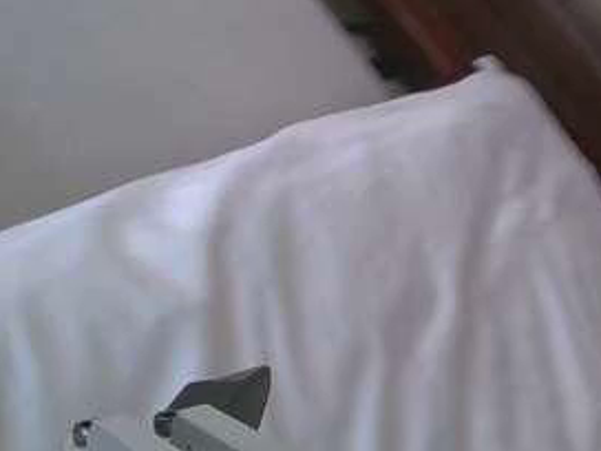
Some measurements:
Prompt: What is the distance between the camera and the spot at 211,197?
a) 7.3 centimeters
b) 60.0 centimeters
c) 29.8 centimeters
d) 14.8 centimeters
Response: b

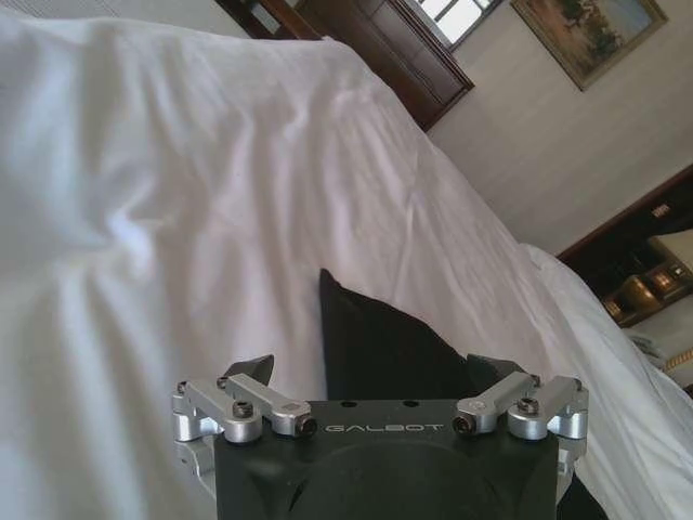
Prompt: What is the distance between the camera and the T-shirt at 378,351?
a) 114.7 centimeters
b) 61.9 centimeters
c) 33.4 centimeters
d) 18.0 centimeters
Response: c

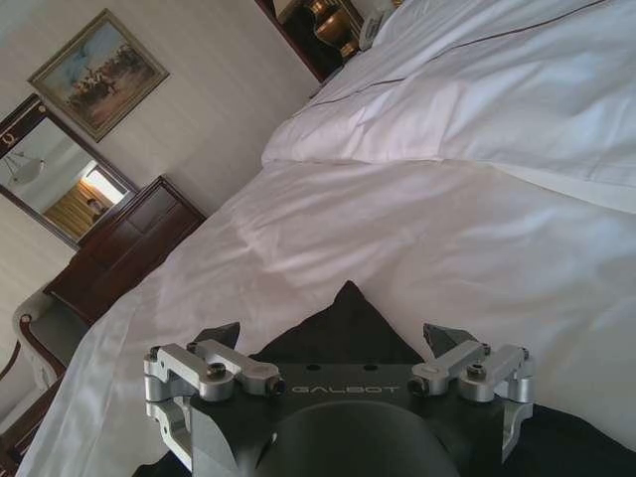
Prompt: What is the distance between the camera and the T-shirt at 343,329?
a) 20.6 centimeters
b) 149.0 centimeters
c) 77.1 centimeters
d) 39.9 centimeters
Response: d

